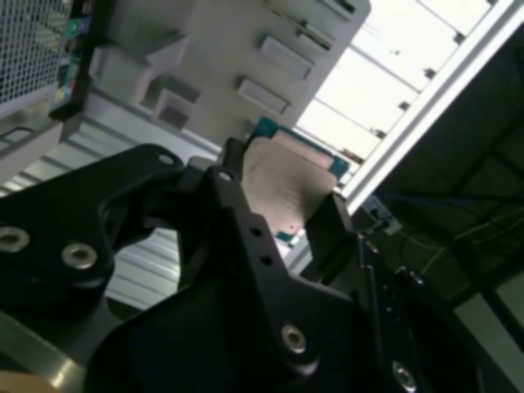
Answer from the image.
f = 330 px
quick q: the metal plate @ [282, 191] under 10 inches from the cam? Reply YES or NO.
YES
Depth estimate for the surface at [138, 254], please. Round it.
~19 inches
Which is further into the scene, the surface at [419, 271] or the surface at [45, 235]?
The surface at [419, 271]
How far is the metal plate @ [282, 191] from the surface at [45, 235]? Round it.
~4 inches
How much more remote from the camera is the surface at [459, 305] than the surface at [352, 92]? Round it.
~50 inches
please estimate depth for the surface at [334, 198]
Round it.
~6 inches
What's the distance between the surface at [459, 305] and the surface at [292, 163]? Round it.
~74 inches
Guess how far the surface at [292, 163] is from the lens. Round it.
~6 inches
